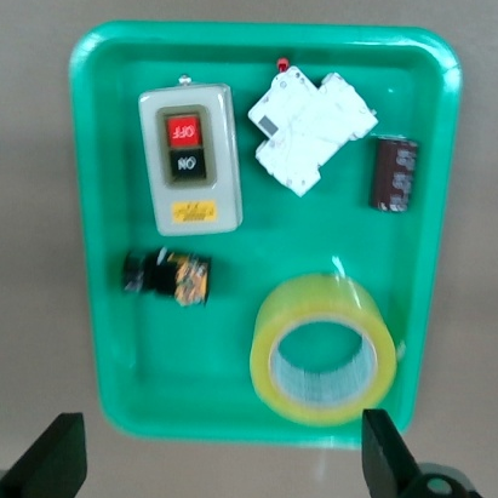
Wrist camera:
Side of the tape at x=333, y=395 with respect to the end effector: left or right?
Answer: right
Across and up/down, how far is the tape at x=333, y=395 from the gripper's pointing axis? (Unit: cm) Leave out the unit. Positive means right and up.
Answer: [7.3, -8.0]
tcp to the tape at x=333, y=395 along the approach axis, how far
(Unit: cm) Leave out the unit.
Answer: 21.0
